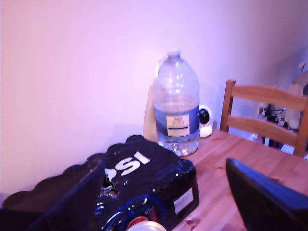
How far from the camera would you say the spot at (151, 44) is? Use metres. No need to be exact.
Roughly 0.67 metres.
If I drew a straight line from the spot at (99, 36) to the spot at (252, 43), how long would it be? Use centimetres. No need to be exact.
Around 81 centimetres, point to point.
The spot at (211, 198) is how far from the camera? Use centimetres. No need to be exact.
Estimated at 57 centimetres.
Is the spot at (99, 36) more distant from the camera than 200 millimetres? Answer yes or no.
Yes.
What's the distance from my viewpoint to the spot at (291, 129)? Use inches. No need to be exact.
Roughly 51 inches.
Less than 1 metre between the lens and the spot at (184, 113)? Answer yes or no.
Yes.
